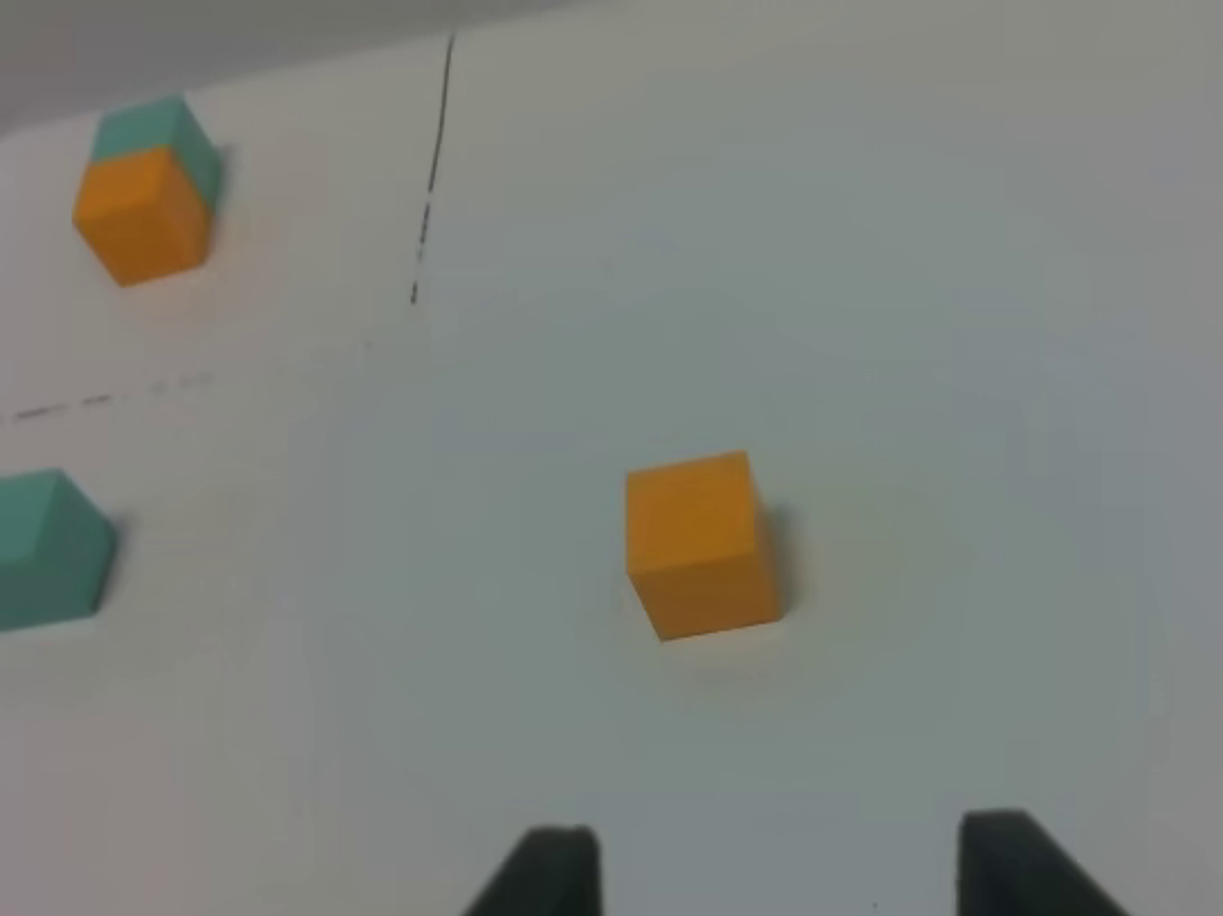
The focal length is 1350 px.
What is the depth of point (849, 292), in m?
0.514
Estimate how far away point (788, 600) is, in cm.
43.8
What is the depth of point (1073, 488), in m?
0.437
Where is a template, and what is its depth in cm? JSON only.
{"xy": [149, 189], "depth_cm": 59.8}
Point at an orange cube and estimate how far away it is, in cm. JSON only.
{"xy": [701, 546], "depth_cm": 40.9}
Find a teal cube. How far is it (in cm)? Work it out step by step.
Pixel: (46, 546)
Edges: (59, 470), (59, 620)
Size in pixels = 620 - 470 = 150 px
Physical size ≈ 5.5 cm
Distance from the camera = focal length × physical size / size in pixels = 1350 × 5.5 / 150 = 49.5 cm
